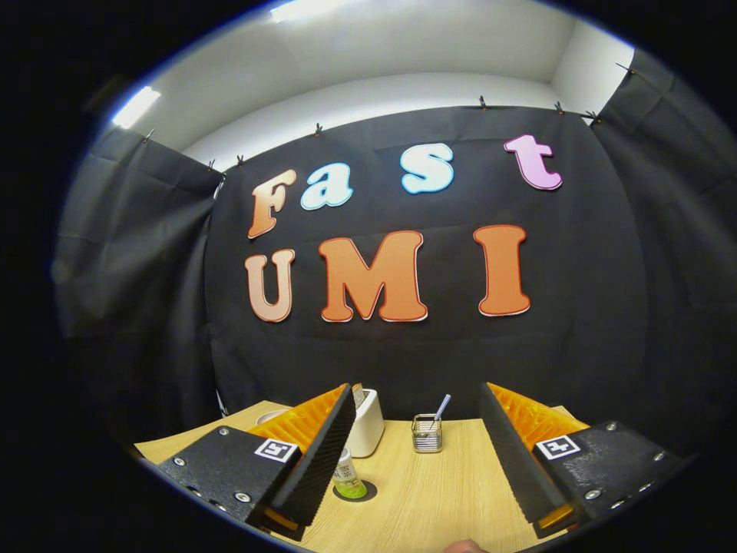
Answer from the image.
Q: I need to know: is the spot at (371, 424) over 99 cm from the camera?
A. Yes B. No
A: B
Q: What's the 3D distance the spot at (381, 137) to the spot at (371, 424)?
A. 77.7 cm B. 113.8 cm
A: B
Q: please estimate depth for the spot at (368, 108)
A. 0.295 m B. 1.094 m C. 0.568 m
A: B
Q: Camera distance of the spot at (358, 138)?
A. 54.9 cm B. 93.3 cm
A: B
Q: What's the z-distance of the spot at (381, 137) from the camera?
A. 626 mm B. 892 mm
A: B
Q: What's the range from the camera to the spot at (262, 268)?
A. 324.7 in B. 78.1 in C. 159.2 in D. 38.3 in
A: D
